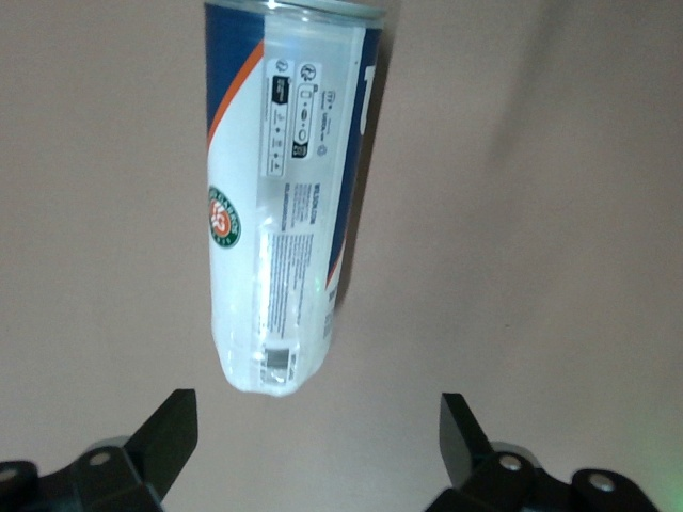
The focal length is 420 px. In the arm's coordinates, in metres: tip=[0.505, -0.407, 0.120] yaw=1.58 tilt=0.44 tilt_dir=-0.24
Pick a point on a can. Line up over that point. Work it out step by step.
Can: pixel (290, 64)
Where the gripper would land: (350, 258)
Offset right in the image ~ -0.013 m
Offset up in the image ~ 0.124 m
Image right, in the arm's axes = (cos(yaw), sin(yaw)) = (cos(1.58), sin(1.58)) = (-0.009, 1.000)
Image up, in the arm's axes = (-sin(yaw), cos(yaw)) = (-1.000, -0.009)
Move = offset right * image right + offset up * image up = -0.013 * (-0.009, 1.000) + 0.124 * (-1.000, -0.009) = (-0.124, -0.014) m
Goal = tip + move = (0.505, -0.407) + (-0.124, -0.014) = (0.381, -0.421) m
Distance to move = sqrt((-0.124)**2 + (-0.014)**2) = 0.125 m
Lined up to begin with (within 0.02 m)? 0.125 >= 0.02, so no
